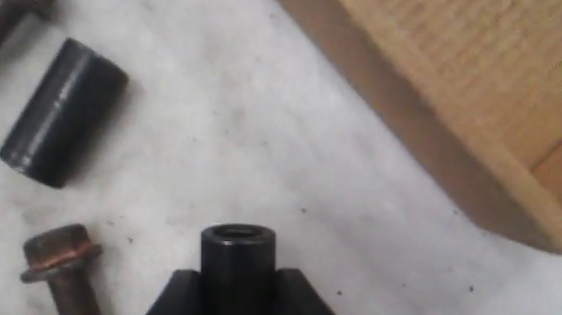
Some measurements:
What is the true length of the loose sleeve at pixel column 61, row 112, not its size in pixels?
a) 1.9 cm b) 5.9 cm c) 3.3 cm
c
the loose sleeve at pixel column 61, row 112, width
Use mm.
16 mm
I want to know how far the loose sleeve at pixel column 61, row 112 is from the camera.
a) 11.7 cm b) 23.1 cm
a
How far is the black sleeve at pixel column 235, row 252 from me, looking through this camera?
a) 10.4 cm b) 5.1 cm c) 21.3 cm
a
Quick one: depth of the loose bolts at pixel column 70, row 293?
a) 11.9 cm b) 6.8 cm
a
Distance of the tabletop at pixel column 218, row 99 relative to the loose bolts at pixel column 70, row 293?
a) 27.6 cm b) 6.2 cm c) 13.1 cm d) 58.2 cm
b
